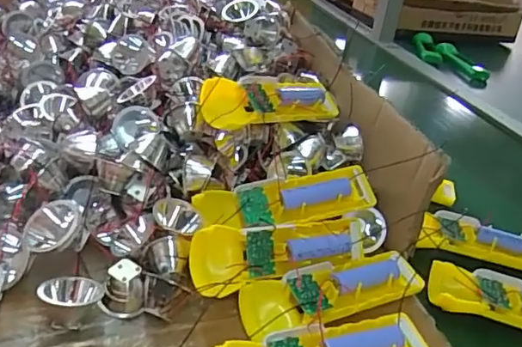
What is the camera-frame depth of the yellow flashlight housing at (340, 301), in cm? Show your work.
Edge pixels: (239, 316), (415, 270)
Actual size across the line of sight ≈ 15.3 cm
Size in the image = sqrt((415 - 239)^2 + (316 - 270)^2) = 182 px
Focal length ≈ 520 px
Distance = focal length * actual size / size in the image = 520 * 15.3 / 182 = 43.7 cm
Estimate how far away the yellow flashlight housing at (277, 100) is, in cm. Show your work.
Edge pixels: (197, 104), (337, 104)
Actual size across the line of sight ≈ 13.9 cm
Size in the image = 337 - 197 = 140 px
Distance = focal length * actual size / size in the image = 520 * 13.9 / 140 = 51.6 cm
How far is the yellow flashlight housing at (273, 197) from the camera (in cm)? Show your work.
Edge pixels: (198, 214), (371, 186)
Actual size across the line of sight ≈ 15.7 cm
Size in the image = sqrt((371 - 198)^2 + (214 - 186)^2) = 175 px
Distance = focal length * actual size / size in the image = 520 * 15.7 / 175 = 46.7 cm
